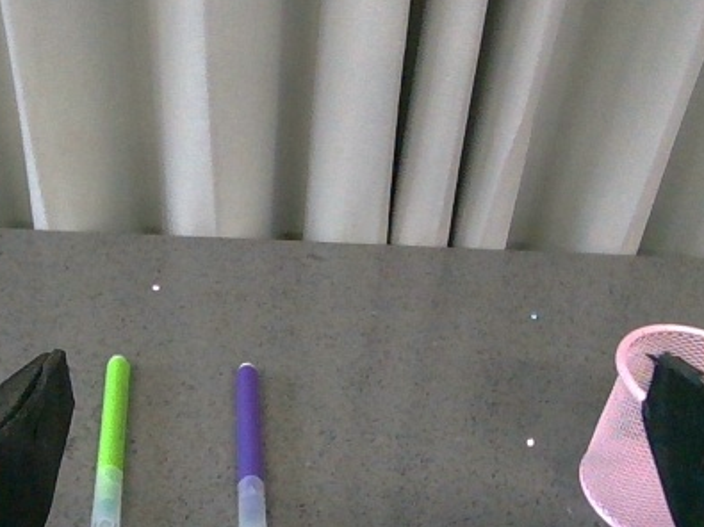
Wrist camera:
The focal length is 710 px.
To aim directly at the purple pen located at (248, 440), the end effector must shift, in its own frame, down.
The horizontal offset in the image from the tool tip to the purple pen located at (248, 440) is 3 cm left.
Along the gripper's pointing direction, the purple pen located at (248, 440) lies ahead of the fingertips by 24 cm.
